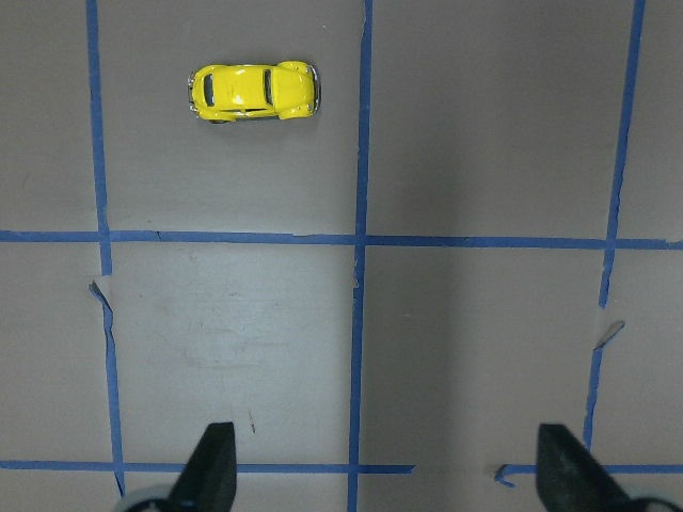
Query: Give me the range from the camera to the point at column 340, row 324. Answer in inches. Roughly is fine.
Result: It's roughly 19 in from the lens.
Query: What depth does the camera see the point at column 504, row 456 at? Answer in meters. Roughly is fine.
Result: Roughly 0.52 m from the viewpoint.
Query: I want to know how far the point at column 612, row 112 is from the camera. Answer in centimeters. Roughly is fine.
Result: Roughly 46 cm.
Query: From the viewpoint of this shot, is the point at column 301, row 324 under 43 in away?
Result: yes
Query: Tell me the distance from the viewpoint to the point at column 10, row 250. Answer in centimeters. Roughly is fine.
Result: 47 cm, roughly.
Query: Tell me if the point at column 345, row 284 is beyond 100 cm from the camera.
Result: no
